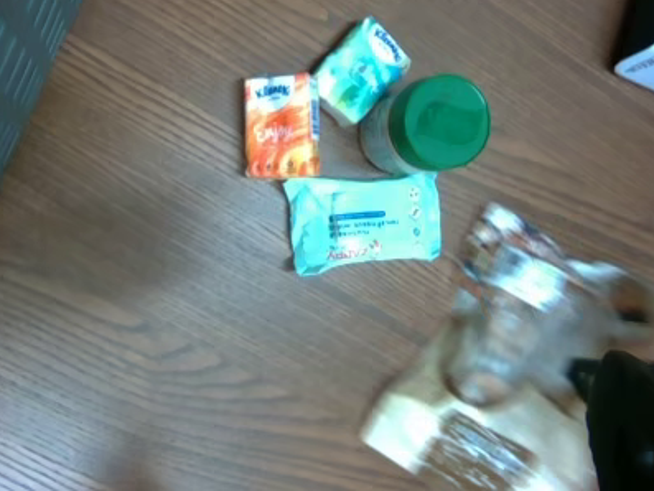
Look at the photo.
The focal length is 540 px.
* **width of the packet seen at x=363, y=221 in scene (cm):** 6.3
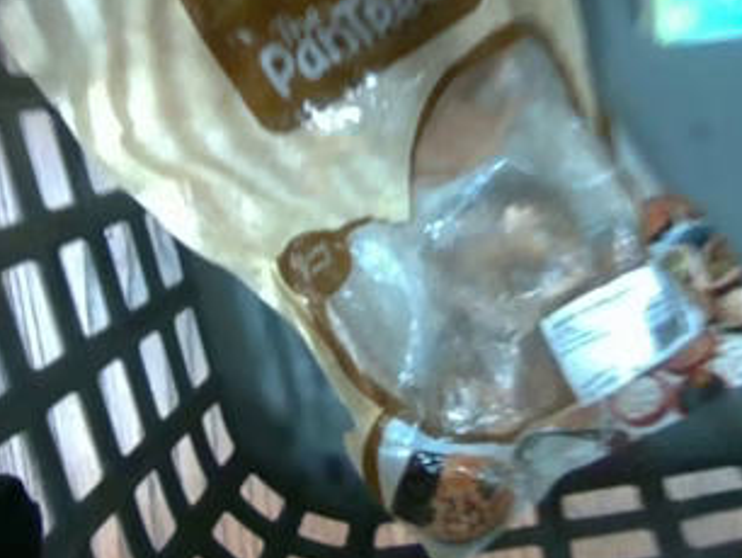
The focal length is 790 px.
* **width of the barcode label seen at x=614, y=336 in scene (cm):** 4.6
